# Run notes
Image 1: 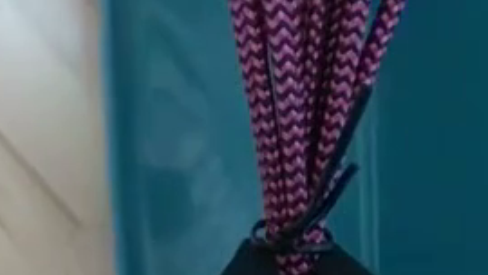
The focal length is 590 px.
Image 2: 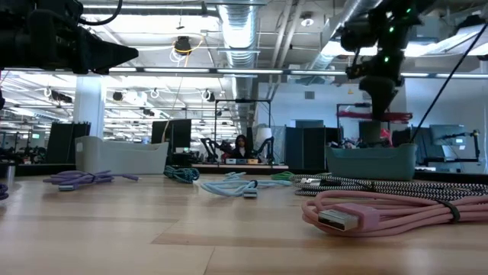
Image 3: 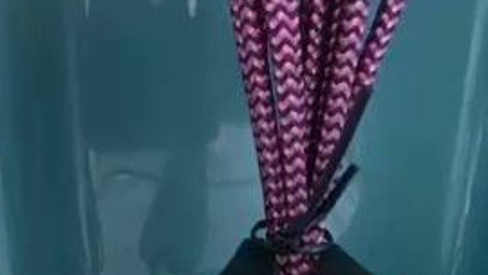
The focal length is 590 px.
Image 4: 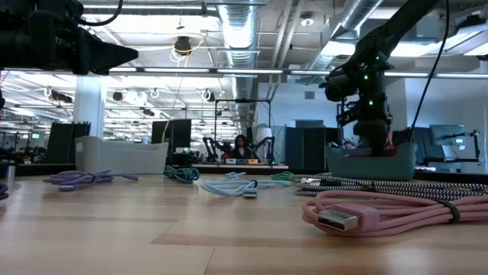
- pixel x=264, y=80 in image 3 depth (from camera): 92 millimeters
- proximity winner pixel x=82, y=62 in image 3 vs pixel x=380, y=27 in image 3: pixel x=380, y=27 in image 3
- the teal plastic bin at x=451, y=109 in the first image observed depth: 240 millimeters
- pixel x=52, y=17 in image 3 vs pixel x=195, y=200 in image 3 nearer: pixel x=52, y=17 in image 3
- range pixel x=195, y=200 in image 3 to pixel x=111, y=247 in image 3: 25 millimeters
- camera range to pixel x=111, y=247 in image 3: 152 millimeters
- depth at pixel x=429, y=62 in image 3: 164 millimeters
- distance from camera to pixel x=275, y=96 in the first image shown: 93 millimeters
